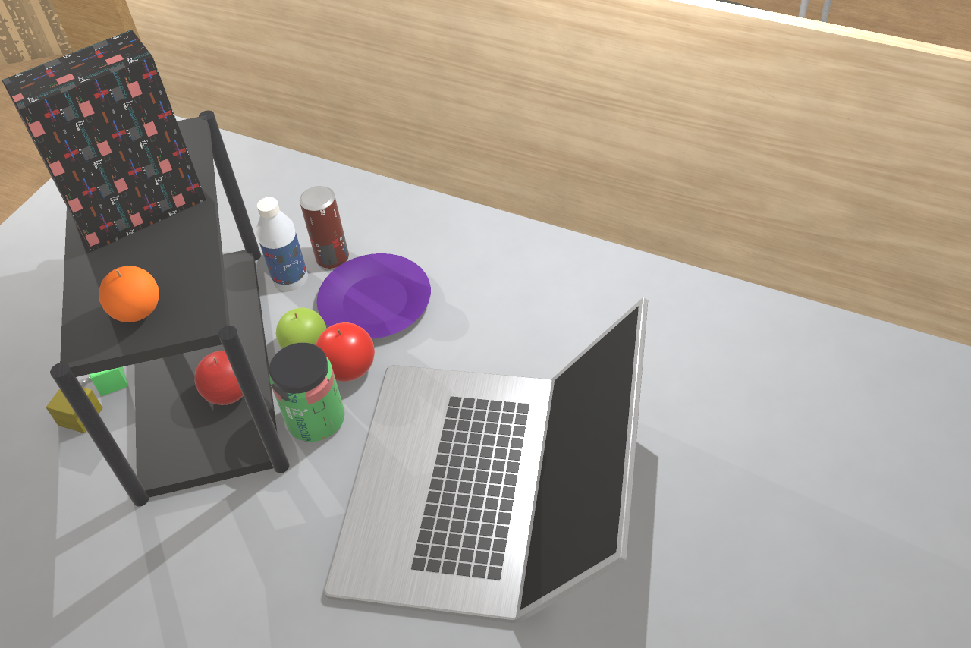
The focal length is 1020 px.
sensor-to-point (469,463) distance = 1.35 metres
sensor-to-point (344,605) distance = 1.25 metres
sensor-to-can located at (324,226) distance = 1.54 metres
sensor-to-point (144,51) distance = 1.15 metres
